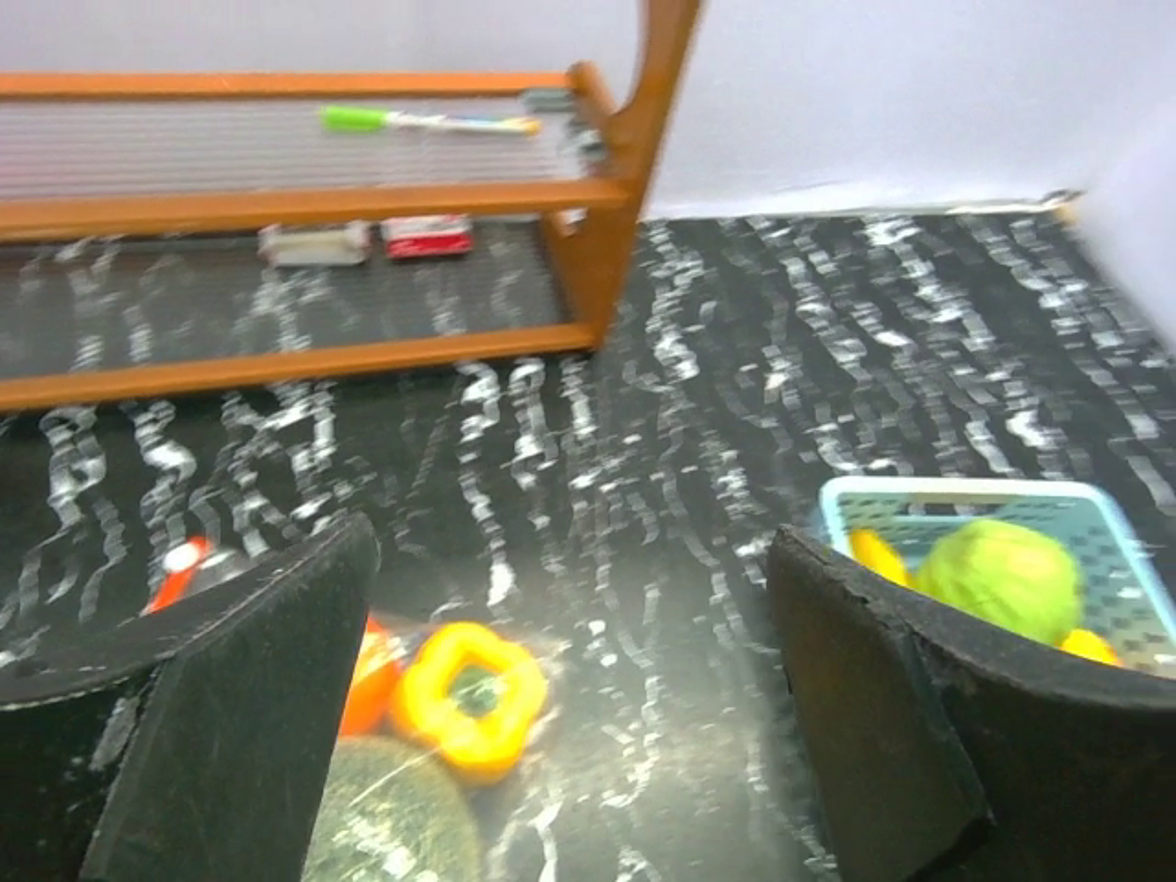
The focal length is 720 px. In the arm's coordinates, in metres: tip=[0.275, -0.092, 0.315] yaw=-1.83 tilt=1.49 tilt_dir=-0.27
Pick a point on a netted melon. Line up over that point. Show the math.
Netted melon: pixel (379, 818)
Where the gripper would land: (481, 771)
Gap right in the image ≈ -0.041 m
Gap up in the image ≈ -0.028 m
Image right, in the arm's axes = (cos(yaw), sin(yaw)) = (cos(-1.83), sin(-1.83)) = (-0.256, -0.967)
Image up, in the arm's axes = (-sin(yaw), cos(yaw)) = (0.967, -0.256)
Move = gap right · image right + gap up · image up = -0.041 · (-0.256, -0.967) + (-0.028) · (0.967, -0.256) = (-0.017, 0.047) m
Goal = tip + move = (0.275, -0.092) + (-0.017, 0.047) = (0.258, -0.045) m
Length of the move = √((-0.017)² + 0.047²) = 0.050 m
Lined up before moving (within 0.02 m)? 0.050 ≥ 0.02, so no
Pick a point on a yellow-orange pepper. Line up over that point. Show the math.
Yellow-orange pepper: pixel (467, 695)
Where the gripper would land: (481, 771)
Gap right in the image ≈ -0.010 m
Gap up in the image ≈ 0.034 m
Image right, in the arm's axes = (cos(yaw), sin(yaw)) = (cos(-1.83), sin(-1.83)) = (-0.256, -0.967)
Image up, in the arm's axes = (-sin(yaw), cos(yaw)) = (0.967, -0.256)
Move = gap right · image right + gap up · image up = -0.010 · (-0.256, -0.967) + 0.034 · (0.967, -0.256) = (0.035, 0.001) m
Goal = tip + move = (0.275, -0.092) + (0.035, 0.001) = (0.310, -0.091) m
Length of the move = √(0.035² + 0.001²) = 0.035 m
Lined up before moving (within 0.02 m)? 0.035 ≥ 0.02, so no
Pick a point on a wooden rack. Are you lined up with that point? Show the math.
Wooden rack: pixel (607, 186)
Where the gripper would land: (481, 771)
Gap right in the image ≈ 0.046 m
Gap up in the image ≈ 0.334 m
Image right, in the arm's axes = (cos(yaw), sin(yaw)) = (cos(-1.83), sin(-1.83)) = (-0.256, -0.967)
Image up, in the arm's axes = (-sin(yaw), cos(yaw)) = (0.967, -0.256)
Move = gap right · image right + gap up · image up = 0.046 · (-0.256, -0.967) + 0.334 · (0.967, -0.256) = (0.311, -0.130) m
Goal = tip + move = (0.275, -0.092) + (0.311, -0.130) = (0.586, -0.222) m
Length of the move = √(0.311² + (-0.130)²) = 0.337 m
Lined up (within 0.02 m)? 0.337 ≥ 0.02, so no
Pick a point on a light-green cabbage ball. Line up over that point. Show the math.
Light-green cabbage ball: pixel (1004, 574)
Where the gripper would land: (481, 771)
Gap right in the image ≈ 0.295 m
Gap up in the image ≈ 0.114 m
Image right, in the arm's axes = (cos(yaw), sin(yaw)) = (cos(-1.83), sin(-1.83)) = (-0.256, -0.967)
Image up, in the arm's axes = (-sin(yaw), cos(yaw)) = (0.967, -0.256)
Move = gap right · image right + gap up · image up = 0.295 · (-0.256, -0.967) + 0.114 · (0.967, -0.256) = (0.035, -0.314) m
Goal = tip + move = (0.275, -0.092) + (0.035, -0.314) = (0.310, -0.406) m
Length of the move = √(0.035² + (-0.314)²) = 0.316 m
Lined up before moving (within 0.02 m)? 0.316 ≥ 0.02, so no
